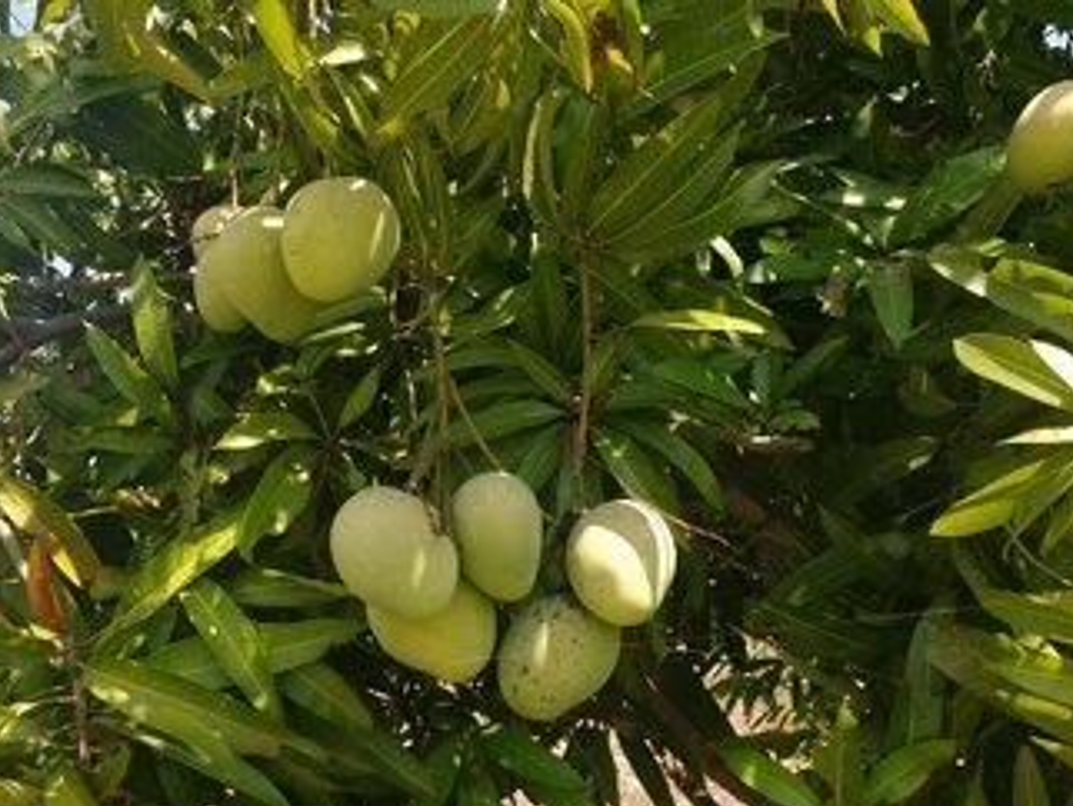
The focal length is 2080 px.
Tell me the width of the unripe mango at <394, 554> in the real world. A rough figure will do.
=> Roughly 8 centimetres.
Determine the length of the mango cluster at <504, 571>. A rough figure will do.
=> Roughly 24 centimetres.
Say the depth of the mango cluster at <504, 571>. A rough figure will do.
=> Roughly 154 centimetres.
